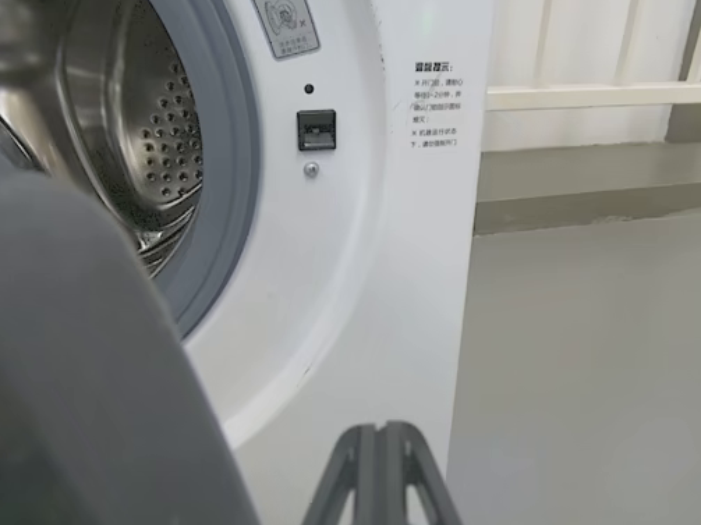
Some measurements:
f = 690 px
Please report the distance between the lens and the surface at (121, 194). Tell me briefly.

Somewhere near 67.6 cm.

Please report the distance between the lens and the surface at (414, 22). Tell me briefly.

Somewhere near 35.3 cm.

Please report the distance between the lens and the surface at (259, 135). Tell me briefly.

Somewhere near 37.3 cm.

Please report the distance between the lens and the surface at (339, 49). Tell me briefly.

Somewhere near 35.9 cm.

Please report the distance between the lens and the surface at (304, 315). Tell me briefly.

Somewhere near 43.3 cm.

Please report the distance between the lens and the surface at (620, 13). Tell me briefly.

Somewhere near 128.1 cm.

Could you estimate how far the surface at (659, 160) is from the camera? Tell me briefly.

Maybe 142.1 cm.

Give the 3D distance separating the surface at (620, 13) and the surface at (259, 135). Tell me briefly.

It comes to 113.2 cm.

